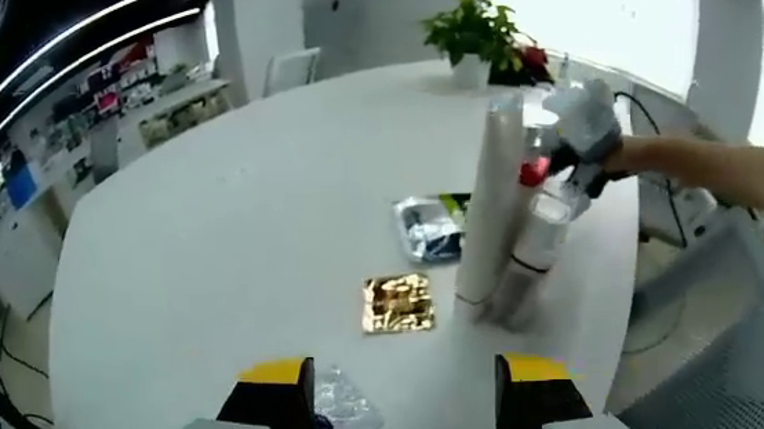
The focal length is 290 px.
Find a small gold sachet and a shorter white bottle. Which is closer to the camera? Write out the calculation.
Small gold sachet: pixel (397, 304), depth ≈ 26.0 cm
Shorter white bottle: pixel (538, 232), depth ≈ 16.5 cm
Comparison: 16.5 < 26.0
Closer to the camera: shorter white bottle
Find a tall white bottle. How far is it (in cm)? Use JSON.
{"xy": [491, 206], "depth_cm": 15.7}
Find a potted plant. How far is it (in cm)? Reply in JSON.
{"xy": [476, 31], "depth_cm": 77.8}
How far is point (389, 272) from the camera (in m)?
0.290
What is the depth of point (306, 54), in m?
1.111
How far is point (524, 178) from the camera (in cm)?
18.6
